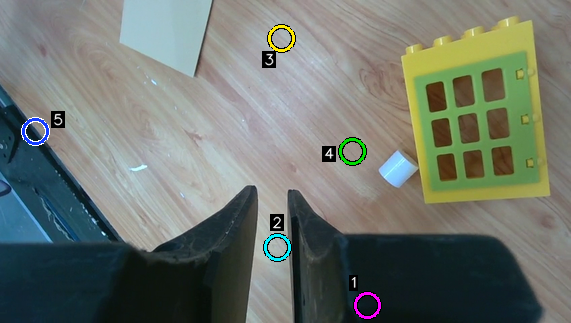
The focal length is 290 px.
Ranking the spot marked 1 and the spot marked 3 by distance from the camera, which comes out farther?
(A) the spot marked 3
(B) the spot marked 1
(A)
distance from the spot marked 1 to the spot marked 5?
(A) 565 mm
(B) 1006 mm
(A)
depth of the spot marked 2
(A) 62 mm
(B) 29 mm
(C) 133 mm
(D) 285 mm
(D)
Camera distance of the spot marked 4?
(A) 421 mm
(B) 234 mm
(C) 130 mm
(B)
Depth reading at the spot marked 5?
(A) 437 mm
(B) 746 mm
(A)
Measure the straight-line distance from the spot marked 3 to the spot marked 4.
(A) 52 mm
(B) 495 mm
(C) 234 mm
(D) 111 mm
(D)
